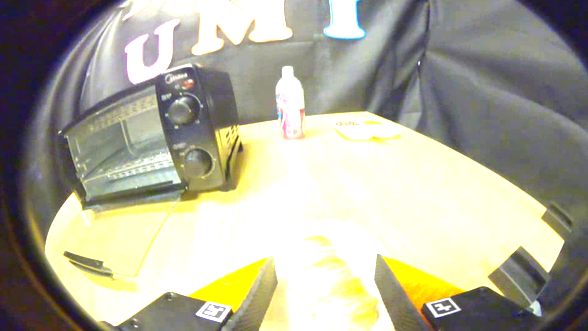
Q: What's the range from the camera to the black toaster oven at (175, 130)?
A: about 23 cm
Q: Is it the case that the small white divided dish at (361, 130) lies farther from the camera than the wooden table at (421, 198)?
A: yes
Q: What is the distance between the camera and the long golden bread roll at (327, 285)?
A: about 11 cm
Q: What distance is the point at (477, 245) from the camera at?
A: about 14 cm
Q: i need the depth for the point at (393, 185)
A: about 28 cm
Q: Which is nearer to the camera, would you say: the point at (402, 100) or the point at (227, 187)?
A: the point at (227, 187)
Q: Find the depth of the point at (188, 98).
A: about 21 cm
